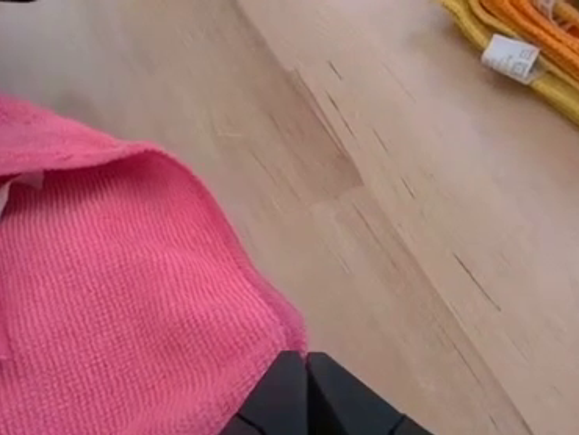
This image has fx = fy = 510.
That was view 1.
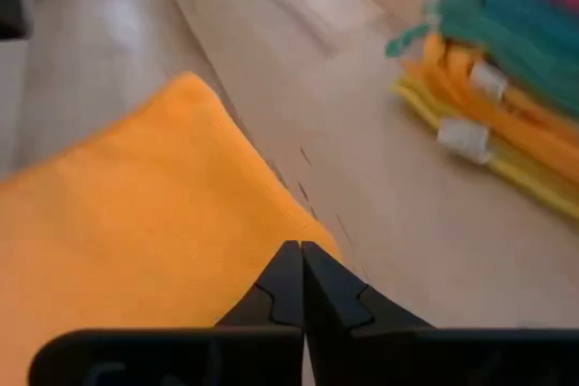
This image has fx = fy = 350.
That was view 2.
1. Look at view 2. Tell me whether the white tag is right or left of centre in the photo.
right
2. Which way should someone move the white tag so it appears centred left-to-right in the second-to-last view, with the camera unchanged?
left
